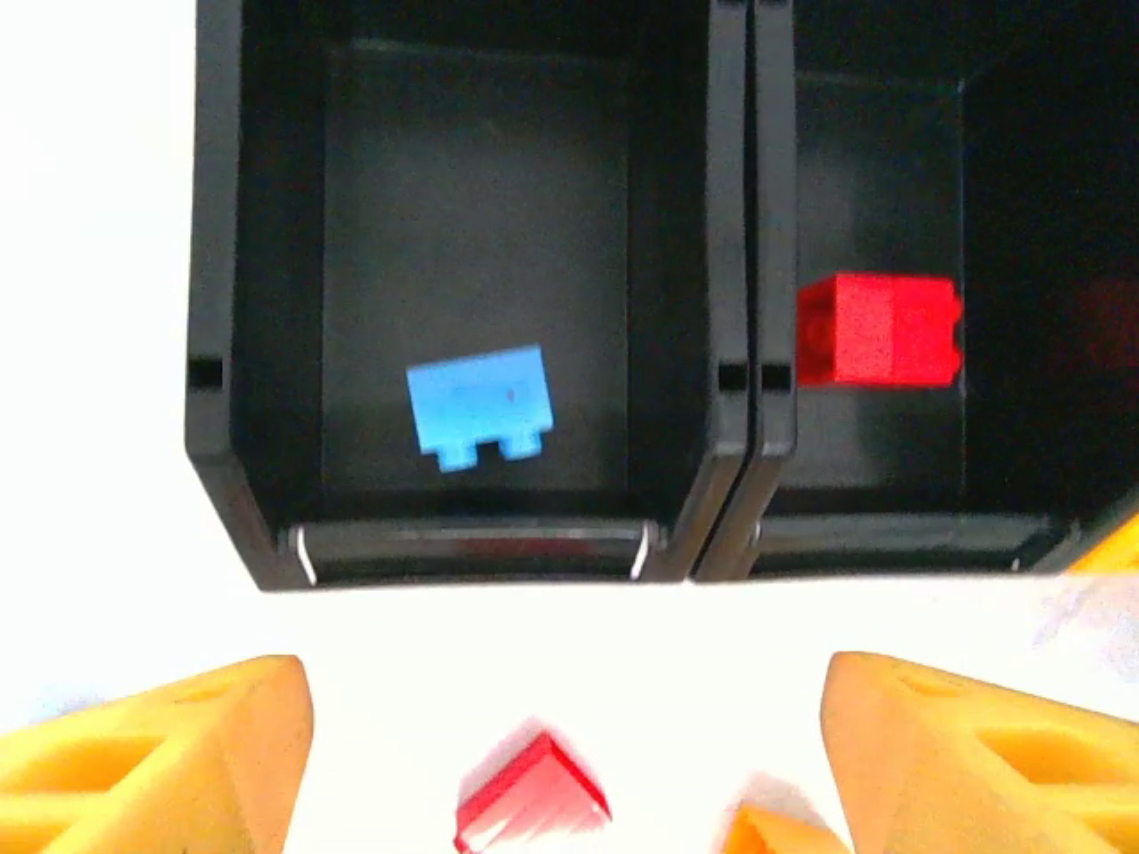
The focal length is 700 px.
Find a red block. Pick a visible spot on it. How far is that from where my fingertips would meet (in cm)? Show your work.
Where the fingertips would meet: pixel (565, 693), depth ≈ 9.3 cm
Red block: pixel (872, 328), depth ≈ 20.9 cm
Forward = object depth - fingertip depth = 20.9 - 9.3 = 11.6 cm
Right of the fingertips ≈ 9.3 cm
Down from the fingertips ≈ -6.5 cm
Distance = sqrt(forward^2 + right^2 + down^2) = sqrt(11.6^2 + 9.3^2 + (-6.5)^2) = 16.2 cm
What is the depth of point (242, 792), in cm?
7.5
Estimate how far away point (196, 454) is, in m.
0.144
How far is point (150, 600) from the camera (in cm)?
21.5
